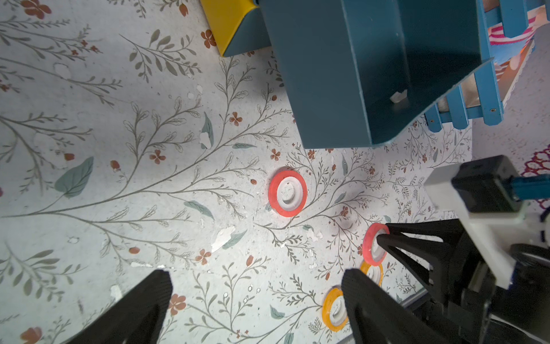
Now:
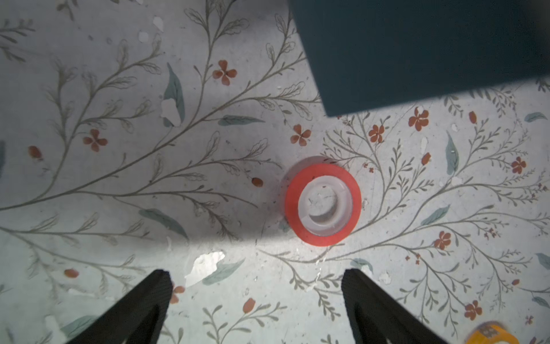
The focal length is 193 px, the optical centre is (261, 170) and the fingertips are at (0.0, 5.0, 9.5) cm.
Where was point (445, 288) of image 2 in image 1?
[348, 238]
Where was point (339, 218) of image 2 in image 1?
[296, 201]
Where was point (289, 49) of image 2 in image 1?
[268, 108]
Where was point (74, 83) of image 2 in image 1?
[146, 120]
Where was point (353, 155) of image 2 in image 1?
[301, 166]
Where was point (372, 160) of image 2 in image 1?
[310, 168]
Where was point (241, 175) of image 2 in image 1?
[244, 177]
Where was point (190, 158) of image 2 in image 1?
[216, 168]
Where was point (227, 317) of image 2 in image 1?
[237, 270]
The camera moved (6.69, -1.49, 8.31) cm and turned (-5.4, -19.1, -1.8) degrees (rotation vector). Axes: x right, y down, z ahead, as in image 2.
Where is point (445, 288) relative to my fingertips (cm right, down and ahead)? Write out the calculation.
Same point in image 1: (348, 238)
Lens distortion: small
Without the rotation = (348, 238) rotated by (5.4, 19.1, 1.8) degrees = (435, 236)
Disparity in y = 236 - 288 = -52 px
Pixels from centre = 236 - 170 = 66 px
Depth = (focal length * move down - pixels from centre * move ahead) / disparity = (193 * (-1.49) - 66 * 8.31) / (-52) = (-287.57 - 548.46) / (-52) = -836.03 / (-52) = 16.1 cm
Right of the camera ≈ 15.5 cm
Down from the camera ≈ 9.3 cm
Offset = (right, down, depth) - fingertips = (15.5, 9.3, 16.1) - (0.0, 5.0, 9.5) = (15.5, 4.3, 6.6) cm
If I closed now, would that point be between the fingertips? no
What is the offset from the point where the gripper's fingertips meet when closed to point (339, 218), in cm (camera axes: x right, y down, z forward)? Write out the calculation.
Same point in image 1: (296, 201)
Lens distortion: small
Without the rotation = (296, 201) rotated by (5.4, 19.1, 1.8) degrees = (368, 187)
Disparity in y = 187 - 218 = -31 px
Pixels from centre = 187 - 170 = 17 px
Depth = (focal length * move down - pixels from centre * move ahead) / disparity = (193 * (-1.49) - 17 * 8.31) / (-31) = (-287.57 - 141.27) / (-31) = -428.84 / (-31) = 13.8 cm
Right of the camera = (x - centre x) * depth / focal length = (339 - 261) * 13.8 / 193 = 5.6 cm
Down from the camera = (y - centre y) * depth / focal length = (218 - 170) * 13.8 / 193 = 3.4 cm
Offset = (right, down, depth) - fingertips = (5.6, 3.4, 13.8) - (0.0, 5.0, 9.5) = (5.6, -1.6, 4.3) cm
If I closed now, would that point be between the fingertips? no
